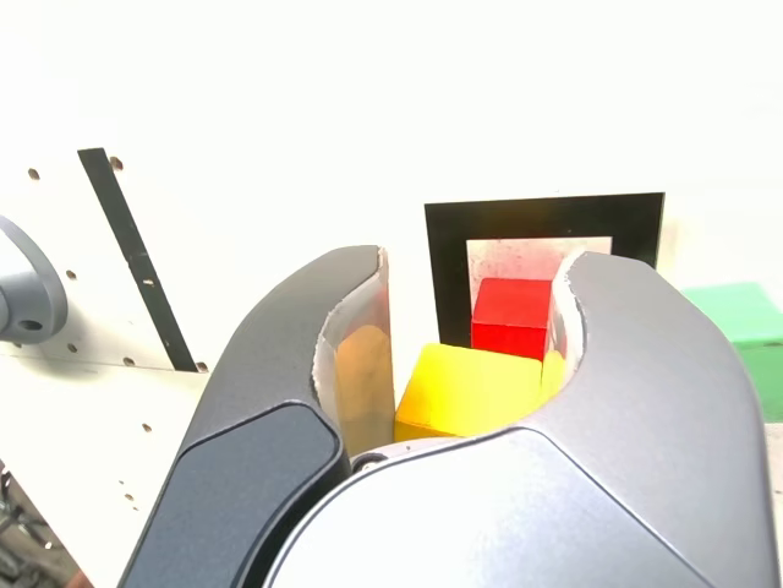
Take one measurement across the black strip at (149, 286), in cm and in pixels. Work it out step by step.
Actual size ≈ 14.7 cm
Opposite edges: (90, 150), (186, 370)
Size in the image = sqrt((186 - 90)^2 + (370 - 150)^2) = 240 px
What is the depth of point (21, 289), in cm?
30.4
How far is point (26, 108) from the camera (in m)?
0.254
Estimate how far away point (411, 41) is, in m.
0.186
